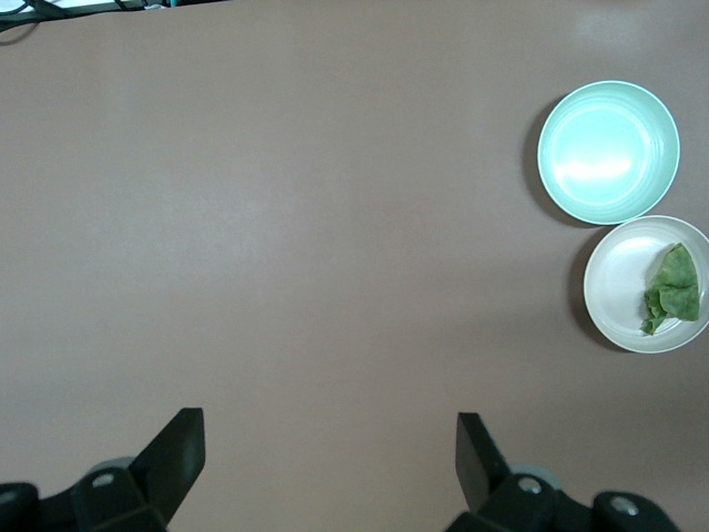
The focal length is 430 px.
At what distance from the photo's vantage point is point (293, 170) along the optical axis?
62.5 cm

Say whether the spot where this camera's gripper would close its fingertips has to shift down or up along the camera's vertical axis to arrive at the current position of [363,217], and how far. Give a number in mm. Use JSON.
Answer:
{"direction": "up", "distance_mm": 140}

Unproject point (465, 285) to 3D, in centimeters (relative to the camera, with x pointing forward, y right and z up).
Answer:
(63.4, 15.9, -2.2)

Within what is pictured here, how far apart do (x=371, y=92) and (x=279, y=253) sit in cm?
26.8

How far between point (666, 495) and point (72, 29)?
1.121m

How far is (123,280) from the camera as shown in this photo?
63.8 cm

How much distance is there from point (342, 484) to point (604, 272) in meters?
0.505

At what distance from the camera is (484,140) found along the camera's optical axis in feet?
2.035

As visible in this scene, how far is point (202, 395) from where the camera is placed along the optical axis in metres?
0.647

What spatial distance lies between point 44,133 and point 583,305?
0.834 meters

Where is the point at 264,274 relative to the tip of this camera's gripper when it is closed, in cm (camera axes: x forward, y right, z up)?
(47.1, -12.8, 5.7)

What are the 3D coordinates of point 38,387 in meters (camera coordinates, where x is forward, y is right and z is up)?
(0.649, -0.488, -0.178)

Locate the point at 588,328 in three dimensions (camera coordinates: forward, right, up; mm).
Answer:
(637, 344, -86)

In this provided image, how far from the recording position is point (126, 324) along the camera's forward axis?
0.642 metres

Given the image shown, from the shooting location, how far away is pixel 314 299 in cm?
63.7

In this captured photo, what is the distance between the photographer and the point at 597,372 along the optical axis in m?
0.640

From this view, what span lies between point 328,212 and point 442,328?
0.240 metres

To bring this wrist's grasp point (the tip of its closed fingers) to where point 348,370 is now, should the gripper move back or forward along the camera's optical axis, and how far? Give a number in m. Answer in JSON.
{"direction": "forward", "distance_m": 0.479}

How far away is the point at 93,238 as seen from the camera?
634mm

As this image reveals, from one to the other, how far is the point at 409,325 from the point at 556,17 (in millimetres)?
491

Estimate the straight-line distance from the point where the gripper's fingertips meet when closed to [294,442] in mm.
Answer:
532

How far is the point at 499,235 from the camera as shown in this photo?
629 mm
